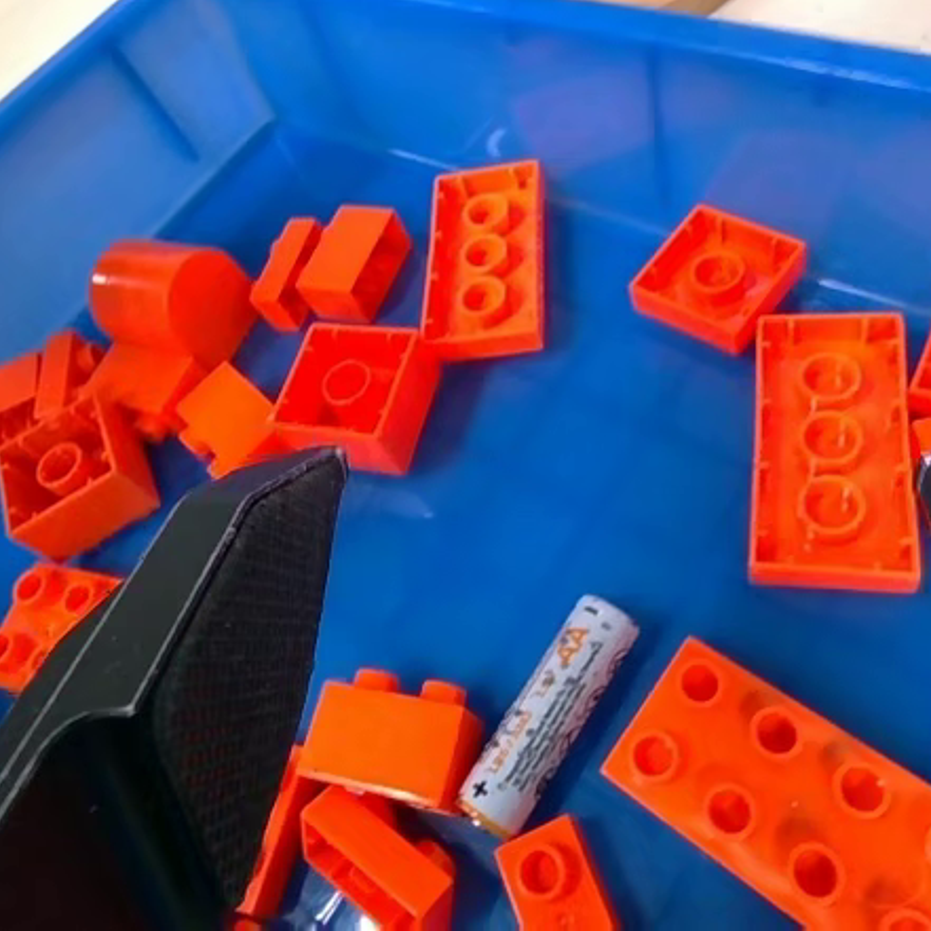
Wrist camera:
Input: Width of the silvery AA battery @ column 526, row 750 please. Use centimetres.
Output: 1.3 cm
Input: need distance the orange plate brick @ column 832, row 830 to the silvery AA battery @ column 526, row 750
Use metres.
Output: 0.052 m
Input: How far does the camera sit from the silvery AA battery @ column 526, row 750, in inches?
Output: 5.8 in
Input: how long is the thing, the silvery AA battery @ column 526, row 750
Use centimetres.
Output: 4.5 cm
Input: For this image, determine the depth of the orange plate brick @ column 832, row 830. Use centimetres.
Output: 13.0 cm
